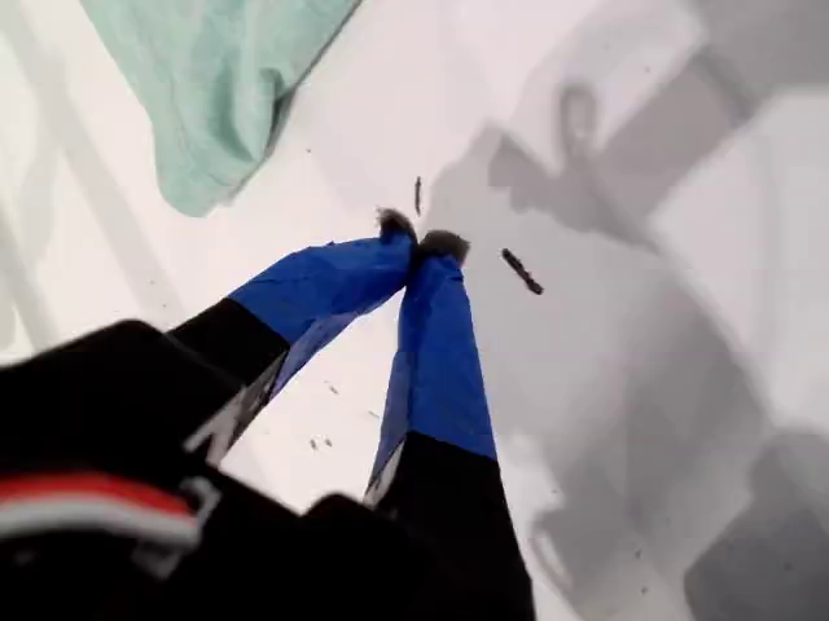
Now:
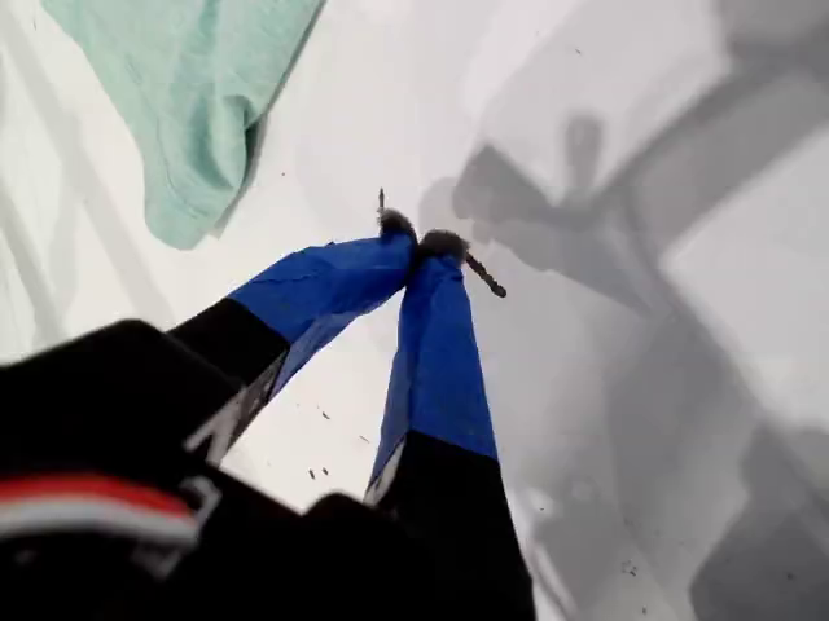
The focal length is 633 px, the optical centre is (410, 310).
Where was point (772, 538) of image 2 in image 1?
[773, 533]
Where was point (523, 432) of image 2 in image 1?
[539, 421]
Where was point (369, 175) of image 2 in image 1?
[403, 160]
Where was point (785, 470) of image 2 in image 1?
[793, 472]
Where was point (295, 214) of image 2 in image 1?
[319, 191]
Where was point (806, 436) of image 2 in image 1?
[817, 443]
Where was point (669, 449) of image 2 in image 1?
[683, 446]
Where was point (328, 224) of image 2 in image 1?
[354, 205]
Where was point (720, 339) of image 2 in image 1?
[745, 348]
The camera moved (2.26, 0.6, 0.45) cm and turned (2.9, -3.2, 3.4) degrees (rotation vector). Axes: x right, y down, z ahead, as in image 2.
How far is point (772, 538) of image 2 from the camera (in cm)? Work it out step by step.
Same point in image 1: (773, 533)
Lens distortion: small
With the camera's turn undone = (773, 533) rotated by (-2.9, 3.2, -3.4) degrees = (844, 554)
Shift in x = 844 − 772 = 72 px
Pixels from centre = 844 − 410 = 434 px
Depth = (focal length × move right − pixels from centre × move ahead) / shift = (633 × 2.26 − 434 × 0.45) / 72 = (1430.58 − 195.3) / 72 = 1235.28 / 72 = 17.2 cm
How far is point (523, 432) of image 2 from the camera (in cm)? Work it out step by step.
Same point in image 1: (539, 421)
Lens distortion: small
With the camera's turn undone = (539, 421) rotated by (-2.9, 3.2, -3.4) degrees = (585, 447)
Shift in x = 585 − 523 = 62 px
Pixels from centre = 585 − 410 = 175 px
Depth = (focal length × move right − pixels from centre × move ahead) / shift = (633 × 2.26 − 175 × 0.45) / 62 = (1430.58 − 78.75) / 62 = 1351.83 / 62 = 21.8 cm
